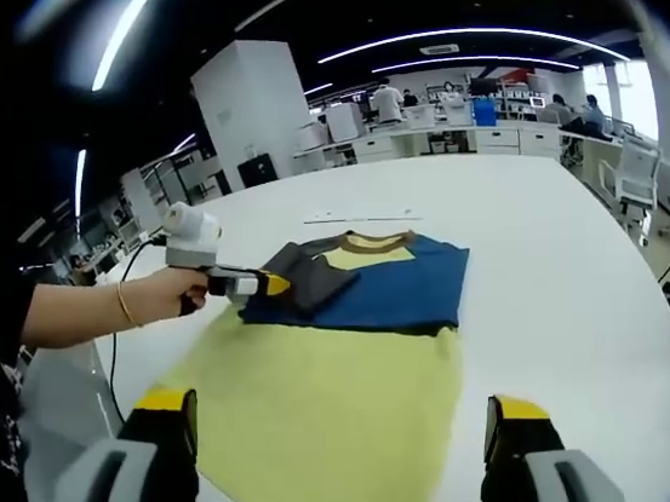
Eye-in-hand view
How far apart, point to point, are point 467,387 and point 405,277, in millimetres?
173
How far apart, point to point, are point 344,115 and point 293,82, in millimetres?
1361
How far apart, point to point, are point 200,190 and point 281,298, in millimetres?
6107
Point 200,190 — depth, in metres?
5.377
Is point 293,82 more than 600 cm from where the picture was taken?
No
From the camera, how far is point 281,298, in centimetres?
36.1
